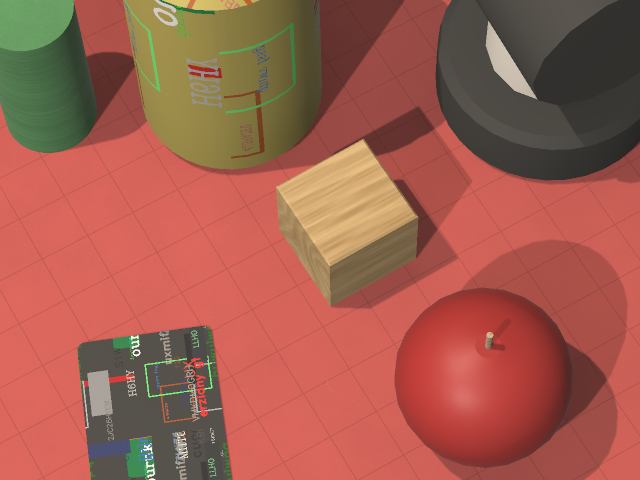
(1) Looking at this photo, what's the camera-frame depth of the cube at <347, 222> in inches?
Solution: 33.5 in or so.
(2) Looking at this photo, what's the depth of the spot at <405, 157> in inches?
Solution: 35.7 in or so.
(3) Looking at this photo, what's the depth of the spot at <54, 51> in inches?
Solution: 33.2 in or so.
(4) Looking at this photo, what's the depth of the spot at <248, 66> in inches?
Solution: 32.5 in or so.
